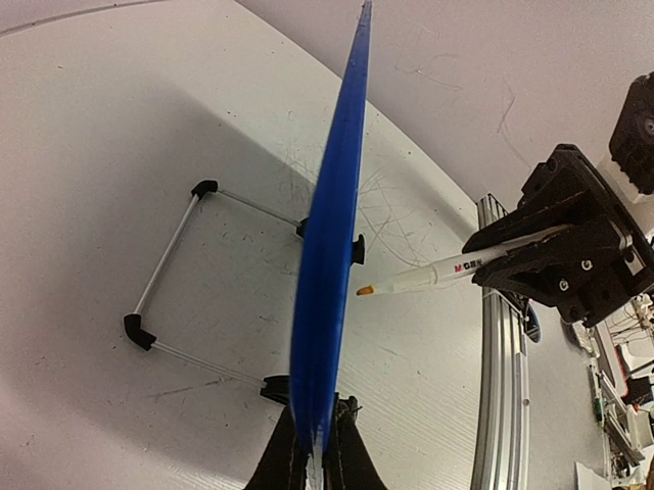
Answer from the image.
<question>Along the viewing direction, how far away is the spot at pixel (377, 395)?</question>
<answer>approximately 0.281 meters</answer>
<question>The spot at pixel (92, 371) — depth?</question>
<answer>approximately 0.168 meters</answer>
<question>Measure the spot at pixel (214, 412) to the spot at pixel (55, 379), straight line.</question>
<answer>approximately 0.103 meters</answer>
